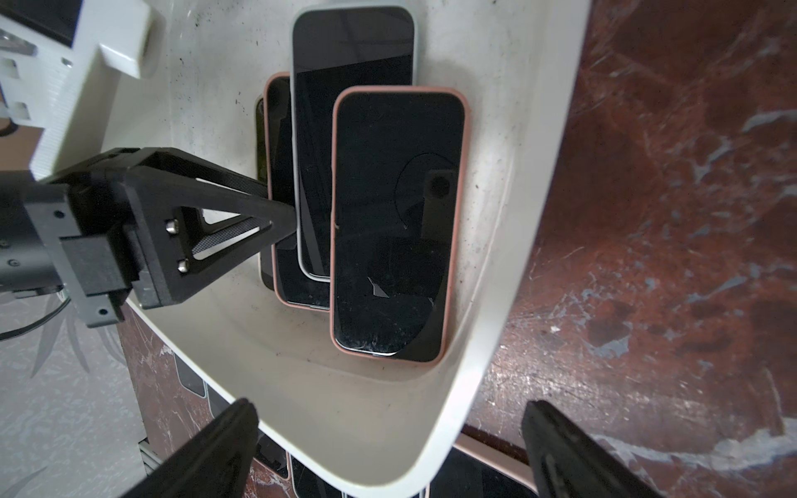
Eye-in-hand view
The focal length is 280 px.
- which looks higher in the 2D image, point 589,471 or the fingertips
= The fingertips
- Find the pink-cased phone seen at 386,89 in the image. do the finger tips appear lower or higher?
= Lower
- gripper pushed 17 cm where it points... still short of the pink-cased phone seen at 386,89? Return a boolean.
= False
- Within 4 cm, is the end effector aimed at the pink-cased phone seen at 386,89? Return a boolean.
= False
